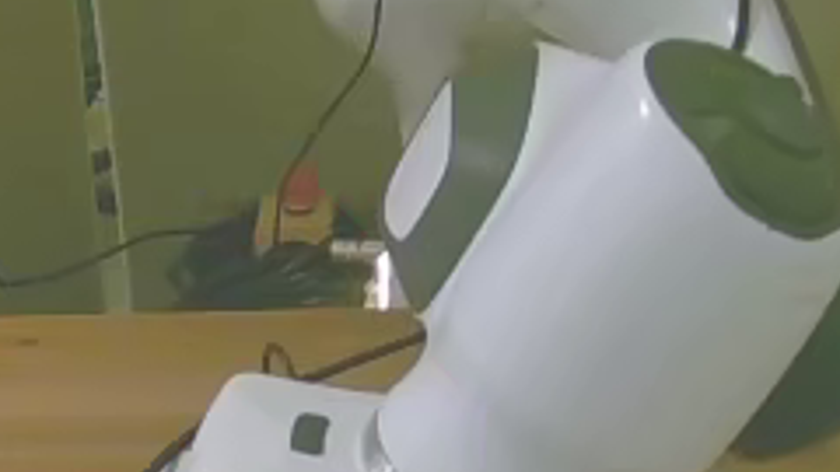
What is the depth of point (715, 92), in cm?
33.1
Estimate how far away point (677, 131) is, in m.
0.33
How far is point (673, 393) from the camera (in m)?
0.34
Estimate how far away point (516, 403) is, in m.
0.35
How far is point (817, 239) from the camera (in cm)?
32.6
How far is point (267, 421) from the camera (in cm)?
41.6
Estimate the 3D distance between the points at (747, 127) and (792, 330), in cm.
5.1
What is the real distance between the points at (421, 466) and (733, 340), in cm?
9.0
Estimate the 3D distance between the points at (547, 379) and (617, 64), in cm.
8.4
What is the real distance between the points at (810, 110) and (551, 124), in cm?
6.6
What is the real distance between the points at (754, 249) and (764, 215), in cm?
0.8
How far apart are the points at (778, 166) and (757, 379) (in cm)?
5.4
